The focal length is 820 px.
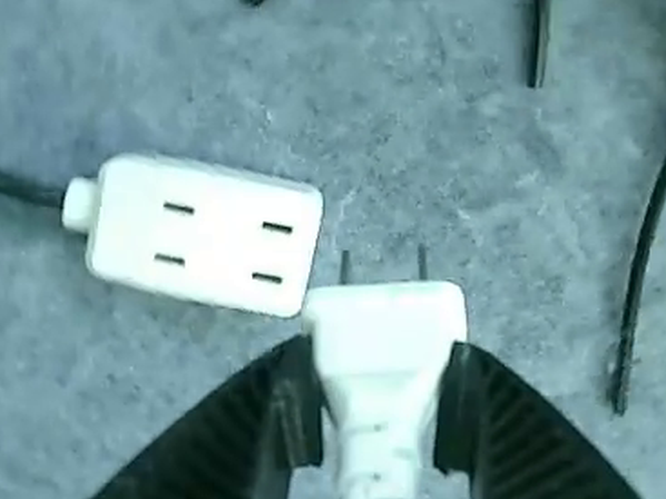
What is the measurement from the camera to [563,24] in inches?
7.23

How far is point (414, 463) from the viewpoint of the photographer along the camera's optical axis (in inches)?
4.49

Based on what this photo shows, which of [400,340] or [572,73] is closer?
[400,340]

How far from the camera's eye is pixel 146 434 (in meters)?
0.220

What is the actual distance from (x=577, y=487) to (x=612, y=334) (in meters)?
0.119

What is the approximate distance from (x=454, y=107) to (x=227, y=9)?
56 millimetres

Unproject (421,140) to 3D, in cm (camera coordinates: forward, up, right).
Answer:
(19.3, 2.6, 2.1)

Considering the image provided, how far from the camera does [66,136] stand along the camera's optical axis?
19.7 cm

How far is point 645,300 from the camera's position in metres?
0.203

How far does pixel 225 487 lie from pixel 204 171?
3.92 inches

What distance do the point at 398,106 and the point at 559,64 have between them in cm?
3.9

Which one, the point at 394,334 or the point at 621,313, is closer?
the point at 394,334

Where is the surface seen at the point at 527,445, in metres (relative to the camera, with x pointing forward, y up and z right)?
(0.103, -0.025, 0.025)

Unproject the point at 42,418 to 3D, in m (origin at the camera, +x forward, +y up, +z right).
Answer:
(0.220, -0.043, -0.074)

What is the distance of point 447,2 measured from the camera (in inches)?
7.23

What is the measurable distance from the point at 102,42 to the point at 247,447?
119mm

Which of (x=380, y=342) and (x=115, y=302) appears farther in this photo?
(x=115, y=302)

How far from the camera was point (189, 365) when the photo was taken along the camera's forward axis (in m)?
0.214

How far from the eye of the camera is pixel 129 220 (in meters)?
0.187

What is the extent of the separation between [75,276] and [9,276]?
1.5cm

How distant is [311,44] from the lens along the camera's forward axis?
0.188 metres
